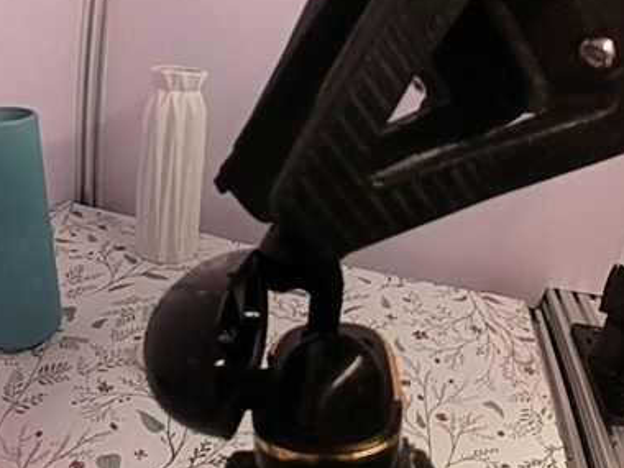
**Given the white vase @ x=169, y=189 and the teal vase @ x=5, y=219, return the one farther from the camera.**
The white vase, I'd say.

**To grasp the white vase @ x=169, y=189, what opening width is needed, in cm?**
Roughly 7.6 cm.

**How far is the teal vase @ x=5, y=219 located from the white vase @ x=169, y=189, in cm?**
Straight line: 25.1 cm.

